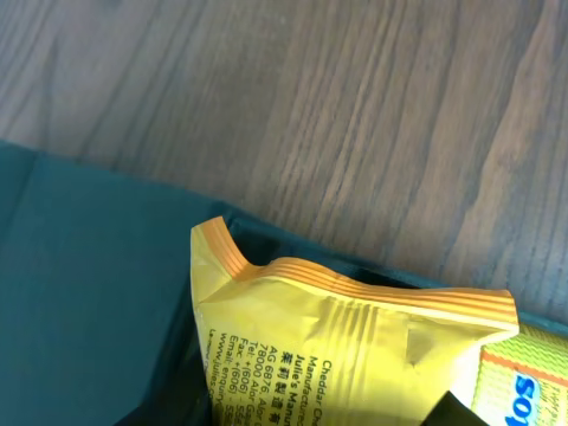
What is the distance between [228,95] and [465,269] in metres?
0.15

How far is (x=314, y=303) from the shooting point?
65 mm

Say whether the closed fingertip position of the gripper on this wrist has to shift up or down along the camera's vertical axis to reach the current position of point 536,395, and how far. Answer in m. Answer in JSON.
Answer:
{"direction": "down", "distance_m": 0.018}

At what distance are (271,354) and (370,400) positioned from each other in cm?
1.8

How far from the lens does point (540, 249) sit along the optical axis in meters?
0.16

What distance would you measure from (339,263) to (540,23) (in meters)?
0.15

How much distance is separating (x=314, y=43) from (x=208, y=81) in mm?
62

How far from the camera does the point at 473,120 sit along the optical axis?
17.9 cm

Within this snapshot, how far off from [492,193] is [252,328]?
0.486 feet

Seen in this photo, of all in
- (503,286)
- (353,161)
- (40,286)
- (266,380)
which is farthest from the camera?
(40,286)

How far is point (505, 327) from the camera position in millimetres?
59

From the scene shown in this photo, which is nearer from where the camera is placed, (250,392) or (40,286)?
(250,392)

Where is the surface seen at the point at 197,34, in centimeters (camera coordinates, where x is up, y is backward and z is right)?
(10.4, -22.6, -5.1)

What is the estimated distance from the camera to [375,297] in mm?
64

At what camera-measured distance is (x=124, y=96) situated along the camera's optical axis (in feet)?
0.75

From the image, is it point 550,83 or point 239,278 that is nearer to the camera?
point 239,278

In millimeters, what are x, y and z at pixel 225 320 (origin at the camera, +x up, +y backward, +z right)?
(-19, -69, -10)

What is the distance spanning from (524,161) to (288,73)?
125mm

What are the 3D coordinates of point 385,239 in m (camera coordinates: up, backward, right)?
(-0.013, -0.179, 0.048)

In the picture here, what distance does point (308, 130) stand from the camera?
0.20 metres

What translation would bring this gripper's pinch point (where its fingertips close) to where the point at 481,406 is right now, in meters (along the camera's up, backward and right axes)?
(-0.022, -0.013, 0.054)

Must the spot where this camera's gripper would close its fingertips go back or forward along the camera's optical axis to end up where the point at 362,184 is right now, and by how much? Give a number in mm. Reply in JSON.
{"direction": "forward", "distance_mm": 92}

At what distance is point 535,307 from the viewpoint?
0.16 meters

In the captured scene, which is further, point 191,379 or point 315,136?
point 315,136

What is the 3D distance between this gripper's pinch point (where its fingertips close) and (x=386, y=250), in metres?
0.10

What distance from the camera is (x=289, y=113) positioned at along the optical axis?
203mm

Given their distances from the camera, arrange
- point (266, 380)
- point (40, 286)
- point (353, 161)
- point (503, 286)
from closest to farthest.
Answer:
point (266, 380) < point (503, 286) < point (353, 161) < point (40, 286)
